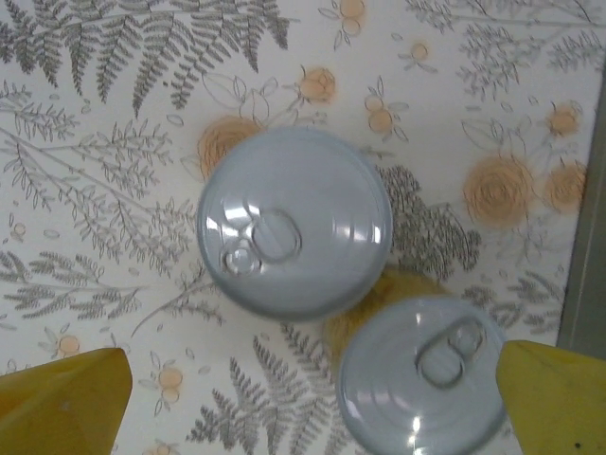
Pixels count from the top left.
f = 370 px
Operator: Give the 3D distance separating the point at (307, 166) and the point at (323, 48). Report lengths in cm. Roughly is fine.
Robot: Roughly 9 cm.
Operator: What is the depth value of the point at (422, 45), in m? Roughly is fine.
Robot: Looks like 0.20 m.
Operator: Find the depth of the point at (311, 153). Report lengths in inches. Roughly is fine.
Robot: 5 in, roughly.
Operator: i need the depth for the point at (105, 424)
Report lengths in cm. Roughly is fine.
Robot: Looks like 8 cm.
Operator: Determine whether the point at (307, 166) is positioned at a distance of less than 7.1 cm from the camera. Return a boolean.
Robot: False
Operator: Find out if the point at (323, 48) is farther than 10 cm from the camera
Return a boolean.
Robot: True
